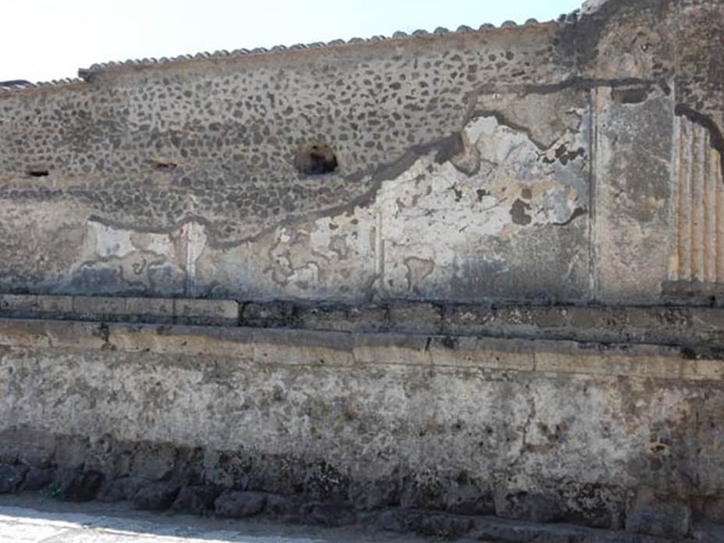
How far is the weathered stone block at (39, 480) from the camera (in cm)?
784.0
